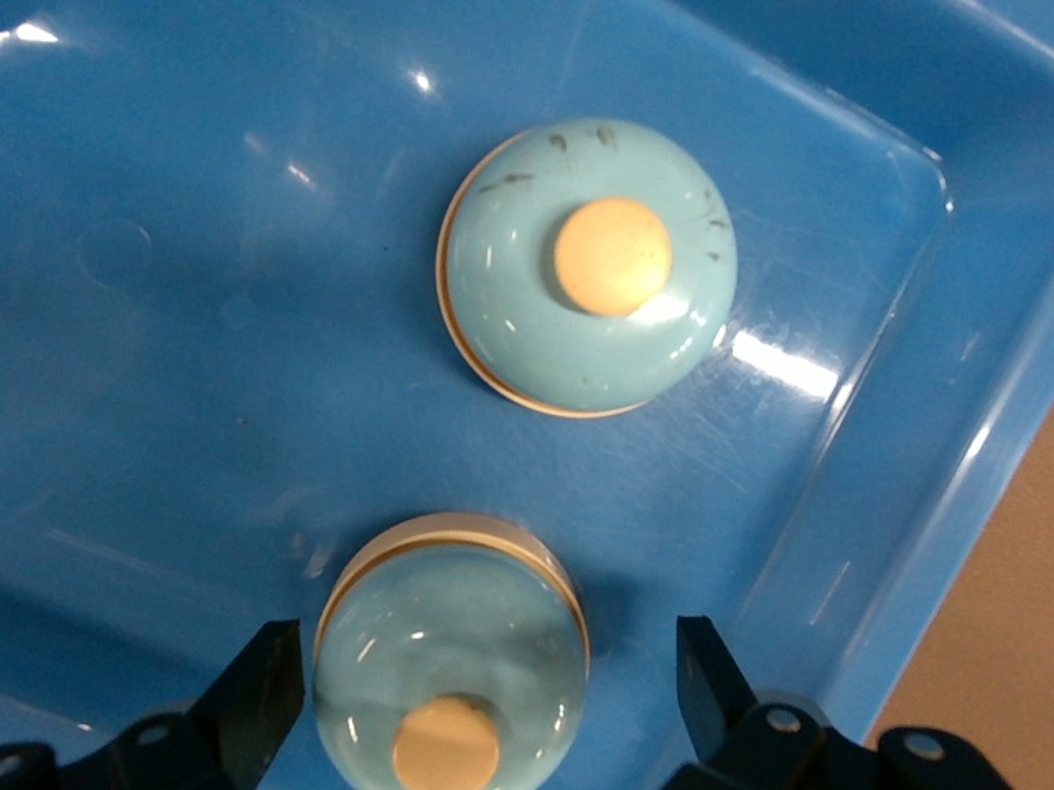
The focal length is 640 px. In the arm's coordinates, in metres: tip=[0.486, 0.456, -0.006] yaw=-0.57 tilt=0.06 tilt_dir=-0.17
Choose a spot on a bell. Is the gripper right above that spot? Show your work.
Bell: pixel (448, 649)
Going straight down, the gripper lands at: (489, 629)
Gap right in the image ≈ -0.007 m
Gap up in the image ≈ 0.015 m (measured parallel to the ground, though from here the point appears below the landing spot)
Image right, in the arm's axes = (cos(yaw), sin(yaw)) = (cos(-0.57), sin(-0.57)) = (0.842, -0.540)
Image up, in the arm's axes = (-sin(yaw), cos(yaw)) = (0.540, 0.842)
Move = gap right · image right + gap up · image up = -0.007 · (0.842, -0.540) + 0.015 · (0.540, 0.842) = (0.002, 0.016) m
New position = tip + move = (0.486, 0.456) + (0.002, 0.016) = (0.488, 0.472) m
Distance to move = √(0.002² + 0.016²) = 0.016 m
Lined up (within 0.02 m)? 0.016 < 0.02, so yes
